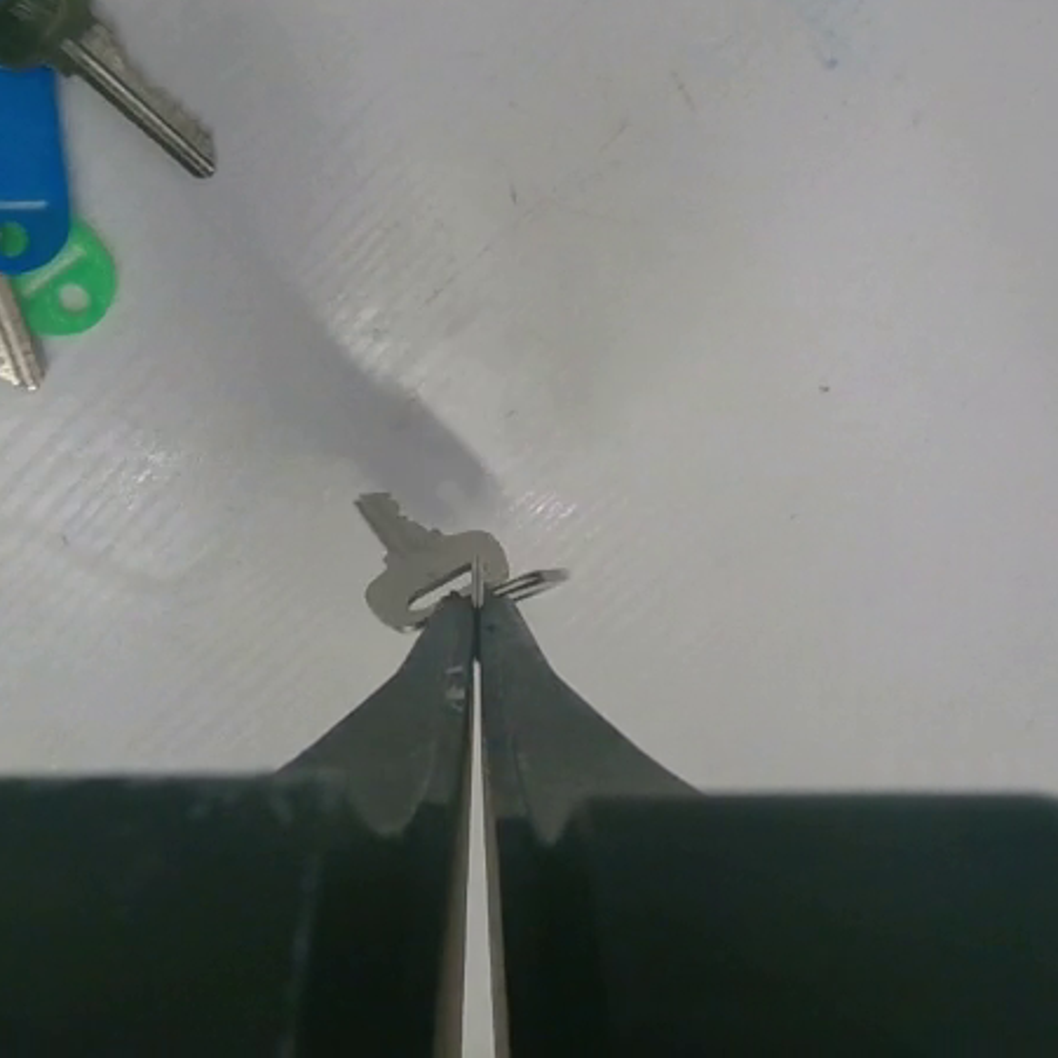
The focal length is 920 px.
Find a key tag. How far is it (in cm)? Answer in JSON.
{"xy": [66, 296], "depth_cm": 17.6}
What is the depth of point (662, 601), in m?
0.25
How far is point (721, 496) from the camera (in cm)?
24.0
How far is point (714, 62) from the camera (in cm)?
19.7
